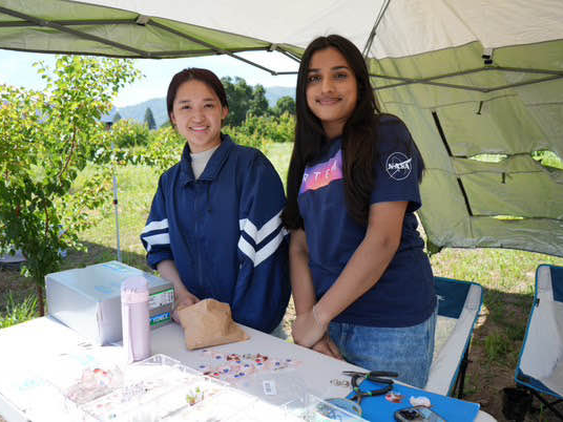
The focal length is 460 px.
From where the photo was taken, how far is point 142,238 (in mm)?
1766

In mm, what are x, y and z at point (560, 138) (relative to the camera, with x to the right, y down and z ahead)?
(1749, -458, 2899)

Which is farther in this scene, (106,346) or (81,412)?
(106,346)

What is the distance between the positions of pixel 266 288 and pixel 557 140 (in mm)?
2326

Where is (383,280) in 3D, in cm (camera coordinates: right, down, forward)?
(33, 22, 147)

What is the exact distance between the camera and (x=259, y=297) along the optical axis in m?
1.62

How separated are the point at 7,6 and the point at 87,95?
5.10 ft

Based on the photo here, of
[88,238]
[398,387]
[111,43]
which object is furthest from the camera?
[88,238]

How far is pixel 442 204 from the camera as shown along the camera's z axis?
418cm

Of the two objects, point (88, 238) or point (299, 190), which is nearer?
point (299, 190)

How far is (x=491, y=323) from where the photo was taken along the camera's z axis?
384 cm

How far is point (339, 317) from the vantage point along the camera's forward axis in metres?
1.54

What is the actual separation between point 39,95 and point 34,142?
1.19 ft

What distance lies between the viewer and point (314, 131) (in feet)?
5.13

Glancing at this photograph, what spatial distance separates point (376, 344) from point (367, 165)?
0.58 metres

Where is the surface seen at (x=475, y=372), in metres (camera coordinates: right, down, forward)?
(1.31, 1.09, 3.13)

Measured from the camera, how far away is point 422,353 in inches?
59.7

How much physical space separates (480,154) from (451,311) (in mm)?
1340

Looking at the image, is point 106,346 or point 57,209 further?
point 57,209

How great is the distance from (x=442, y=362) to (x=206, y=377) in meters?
1.62

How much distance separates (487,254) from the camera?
551 centimetres

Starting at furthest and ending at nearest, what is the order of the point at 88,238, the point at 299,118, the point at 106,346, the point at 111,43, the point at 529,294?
the point at 88,238 > the point at 529,294 > the point at 111,43 > the point at 299,118 > the point at 106,346

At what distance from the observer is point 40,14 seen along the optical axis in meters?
1.97
